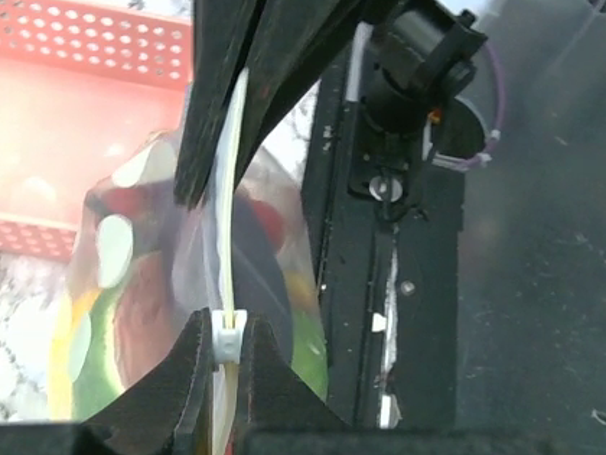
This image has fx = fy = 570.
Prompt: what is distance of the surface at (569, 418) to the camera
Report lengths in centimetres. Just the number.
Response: 48.2

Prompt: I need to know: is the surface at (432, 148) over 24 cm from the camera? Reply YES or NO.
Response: YES.

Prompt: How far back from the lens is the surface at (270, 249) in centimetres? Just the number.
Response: 20.0

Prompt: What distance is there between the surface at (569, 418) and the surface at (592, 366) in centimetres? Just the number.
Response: 5.6

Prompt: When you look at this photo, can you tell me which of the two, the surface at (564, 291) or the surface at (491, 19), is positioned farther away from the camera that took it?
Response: surface at (564, 291)

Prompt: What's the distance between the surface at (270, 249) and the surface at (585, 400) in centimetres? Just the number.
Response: 41.2

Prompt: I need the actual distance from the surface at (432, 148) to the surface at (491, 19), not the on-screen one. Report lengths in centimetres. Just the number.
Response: 15.4

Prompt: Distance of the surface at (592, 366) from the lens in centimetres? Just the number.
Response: 50.9

